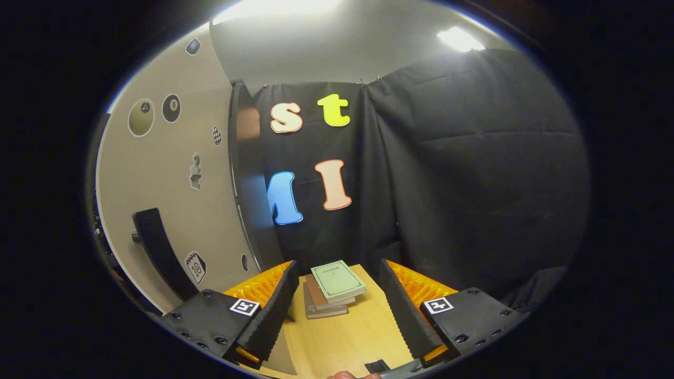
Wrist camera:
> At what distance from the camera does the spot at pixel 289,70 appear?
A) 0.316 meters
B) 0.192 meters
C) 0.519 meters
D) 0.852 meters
D)
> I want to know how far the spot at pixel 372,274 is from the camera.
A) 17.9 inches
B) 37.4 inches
B)
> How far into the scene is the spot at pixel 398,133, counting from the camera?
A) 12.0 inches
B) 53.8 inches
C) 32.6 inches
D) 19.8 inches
C)
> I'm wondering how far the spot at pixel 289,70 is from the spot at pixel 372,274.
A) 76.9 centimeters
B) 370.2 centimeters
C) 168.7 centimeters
C)
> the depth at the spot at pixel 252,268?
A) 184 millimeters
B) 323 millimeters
B)
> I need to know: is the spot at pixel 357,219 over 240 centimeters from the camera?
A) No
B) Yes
A)
